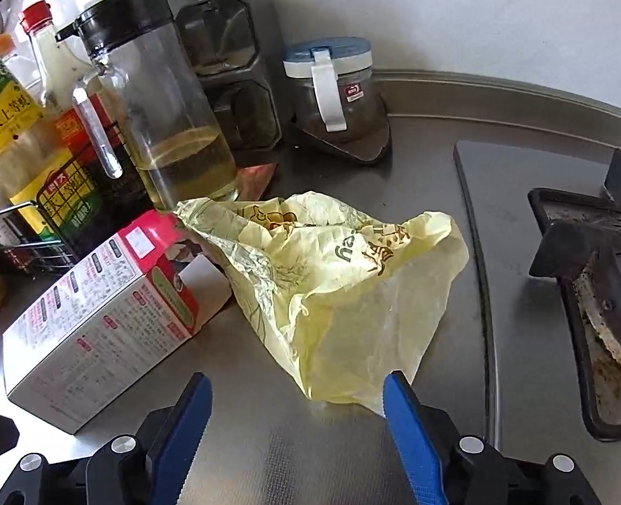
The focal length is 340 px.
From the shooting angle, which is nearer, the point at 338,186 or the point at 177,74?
the point at 177,74

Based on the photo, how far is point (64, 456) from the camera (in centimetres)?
13.9

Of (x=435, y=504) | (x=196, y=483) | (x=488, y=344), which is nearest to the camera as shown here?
(x=435, y=504)

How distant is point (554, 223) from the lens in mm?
139

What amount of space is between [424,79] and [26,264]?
486mm

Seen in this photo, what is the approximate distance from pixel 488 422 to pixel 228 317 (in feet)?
0.52

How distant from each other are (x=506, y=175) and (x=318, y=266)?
203 millimetres

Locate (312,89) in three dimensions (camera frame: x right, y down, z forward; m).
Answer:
(0.003, -0.146, 0.278)

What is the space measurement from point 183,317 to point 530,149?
0.34 metres

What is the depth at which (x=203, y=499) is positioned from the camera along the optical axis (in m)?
0.12

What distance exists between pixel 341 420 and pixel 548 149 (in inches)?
13.69

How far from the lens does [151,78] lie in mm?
185

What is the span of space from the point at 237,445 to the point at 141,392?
71mm

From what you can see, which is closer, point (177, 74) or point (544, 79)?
point (177, 74)

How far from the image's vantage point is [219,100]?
11.95 inches

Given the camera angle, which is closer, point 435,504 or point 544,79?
point 435,504

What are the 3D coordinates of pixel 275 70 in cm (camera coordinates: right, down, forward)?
(-3.2, -18.4, 30.4)

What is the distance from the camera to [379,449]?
130mm

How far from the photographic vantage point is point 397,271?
0.467 feet

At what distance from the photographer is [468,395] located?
0.460ft

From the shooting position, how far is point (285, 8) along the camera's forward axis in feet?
1.03

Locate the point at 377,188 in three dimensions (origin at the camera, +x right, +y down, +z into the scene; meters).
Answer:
(0.054, -0.053, 0.269)

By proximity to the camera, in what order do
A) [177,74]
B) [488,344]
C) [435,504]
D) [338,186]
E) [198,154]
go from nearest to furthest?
[435,504] < [488,344] < [177,74] < [198,154] < [338,186]
